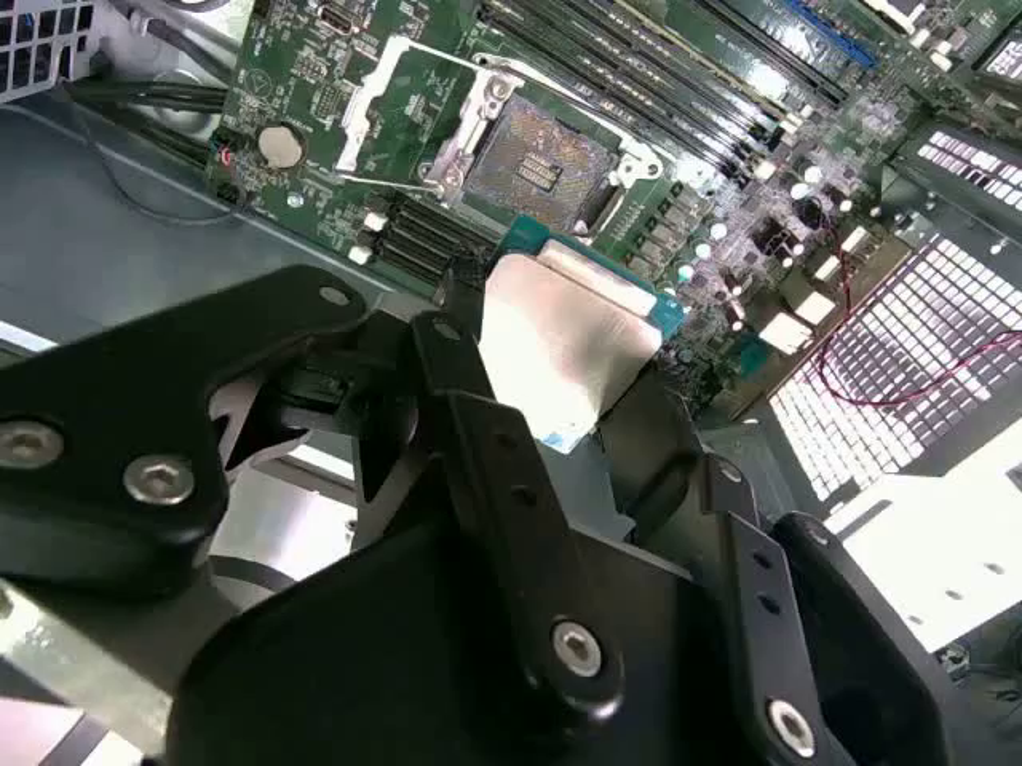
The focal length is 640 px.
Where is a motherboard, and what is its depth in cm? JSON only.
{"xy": [708, 142], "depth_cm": 29.7}
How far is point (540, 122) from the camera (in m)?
0.290
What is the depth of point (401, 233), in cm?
32.5
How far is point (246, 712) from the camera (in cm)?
5.1
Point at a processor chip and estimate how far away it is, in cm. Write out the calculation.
Pixel: (537, 168)
Edges: (488, 141), (592, 197)
Apparent span = sqrt((592 - 488)**2 + (197 - 141)**2) = 118 px
Physical span ~ 5.7 cm
Distance from the camera = focal length * physical span / apparent span = 640 * 5.7 / 118 = 30.9 cm
